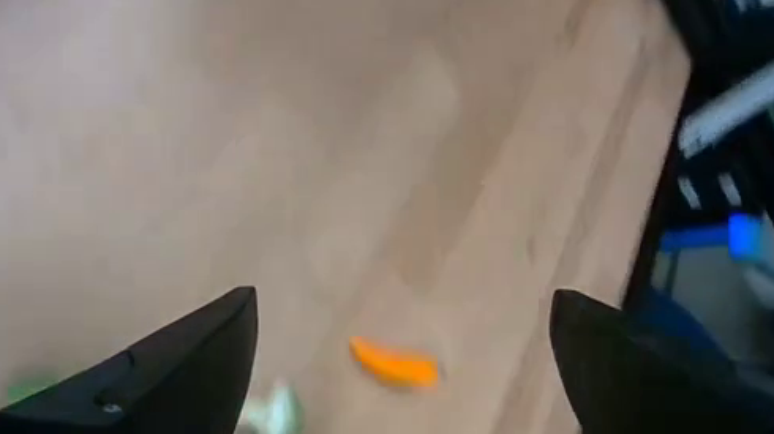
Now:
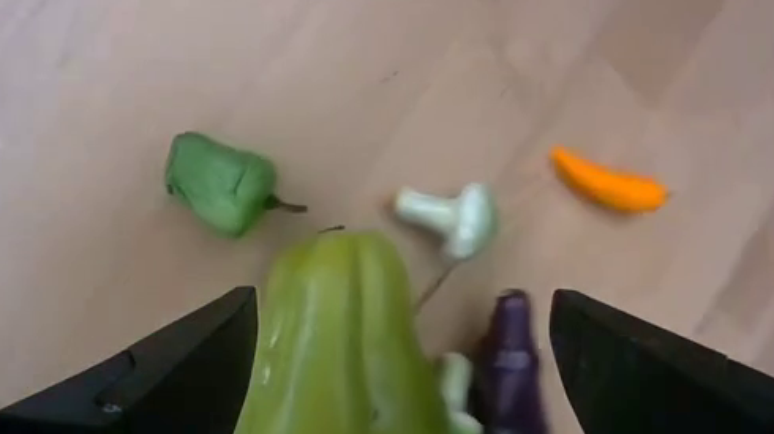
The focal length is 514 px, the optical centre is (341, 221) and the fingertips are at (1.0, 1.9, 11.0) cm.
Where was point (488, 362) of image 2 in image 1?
out of view
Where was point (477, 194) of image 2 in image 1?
[284, 397]
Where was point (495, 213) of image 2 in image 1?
[300, 411]
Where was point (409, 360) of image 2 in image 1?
out of view
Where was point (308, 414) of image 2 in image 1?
out of view
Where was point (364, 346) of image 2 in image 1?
out of view
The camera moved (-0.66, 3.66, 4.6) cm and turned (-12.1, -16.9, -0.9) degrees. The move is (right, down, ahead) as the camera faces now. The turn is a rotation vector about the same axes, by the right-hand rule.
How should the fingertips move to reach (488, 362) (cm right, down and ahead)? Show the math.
In image 1: out of view, so can't triangulate
Depth ≈ 18.3 cm
Right of the camera = (x - centre x) × depth / focal length = (488 - 341) × 18.3 / 514 = 5.2 cm
Down from the camera = (y - centre y) × depth / focal length = (362 - 221) × 18.3 / 514 = 5.0 cm
From the fingertips = (right, down, depth) - fingertips = (5.2, 5.0, 18.3) - (1.0, 1.9, 11.0) = (4.2, 3.1, 7.3) cm
Between the fingers? no
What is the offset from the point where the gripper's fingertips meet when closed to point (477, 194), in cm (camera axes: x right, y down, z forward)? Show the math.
In image 1: (284, 397)
Lens distortion: small
With the camera's turn undone = (284, 397) rotated by (12.1, 16.9, 0.9) degrees = (435, 283)
Parallax in y = 283 - 194 = 89 px
Pixels from centre = 283 - 221 = 62 px
Depth = (focal length × move down - pixels from centre × move ahead) / parallax = (514 × 3.66 - 62 × 4.6) / 89 = (1881.24 - 285.2) / 89 = 1596.04 / 89 = 17.9 cm
Right of the camera = (x - centre x) × depth / focal length = (477 - 341) × 17.9 / 514 = 4.7 cm
Down from the camera = (y - centre y) × depth / focal length = (194 - 221) × 17.9 / 514 = -0.9 cm
From the fingertips = (right, down, depth) - fingertips = (4.7, -0.9, 17.9) - (1.0, 1.9, 11.0) = (3.7, -2.8, 6.9) cm
Between the fingers? no
